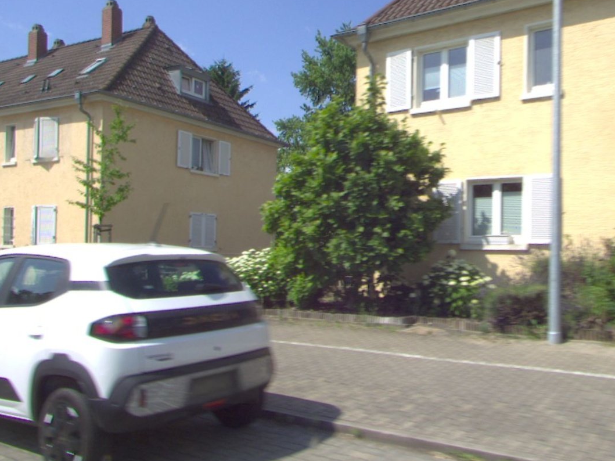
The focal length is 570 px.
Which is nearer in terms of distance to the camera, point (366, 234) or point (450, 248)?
point (366, 234)

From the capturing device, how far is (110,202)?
16771 mm

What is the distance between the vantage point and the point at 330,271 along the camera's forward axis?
1102 centimetres

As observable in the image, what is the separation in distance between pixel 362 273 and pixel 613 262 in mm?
4780

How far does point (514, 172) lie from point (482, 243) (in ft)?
5.21

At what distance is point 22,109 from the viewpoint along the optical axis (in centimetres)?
2232

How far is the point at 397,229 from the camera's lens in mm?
11013

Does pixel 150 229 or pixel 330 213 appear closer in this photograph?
pixel 330 213

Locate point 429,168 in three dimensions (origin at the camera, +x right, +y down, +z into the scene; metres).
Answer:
(2.42, -1.17, 11.04)

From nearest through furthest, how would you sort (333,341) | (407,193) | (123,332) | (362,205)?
(123,332), (333,341), (362,205), (407,193)

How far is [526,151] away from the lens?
10.9 metres

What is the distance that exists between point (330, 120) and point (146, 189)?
39.3ft

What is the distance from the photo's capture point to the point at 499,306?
8.29 m

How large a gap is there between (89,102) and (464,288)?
49.5ft

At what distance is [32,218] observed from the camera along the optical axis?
72.5 feet

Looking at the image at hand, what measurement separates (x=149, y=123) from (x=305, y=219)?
41.5 ft

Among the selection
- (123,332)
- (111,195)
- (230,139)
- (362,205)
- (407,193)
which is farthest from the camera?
(230,139)

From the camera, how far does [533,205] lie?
10.7 meters

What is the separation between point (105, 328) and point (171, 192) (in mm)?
18844

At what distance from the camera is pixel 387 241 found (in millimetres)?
11867

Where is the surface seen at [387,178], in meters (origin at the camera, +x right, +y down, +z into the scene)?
(1.46, -0.91, 10.29)

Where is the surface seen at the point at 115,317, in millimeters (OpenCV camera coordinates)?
(-1167, 519, 3763)

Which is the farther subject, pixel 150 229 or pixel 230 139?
pixel 230 139
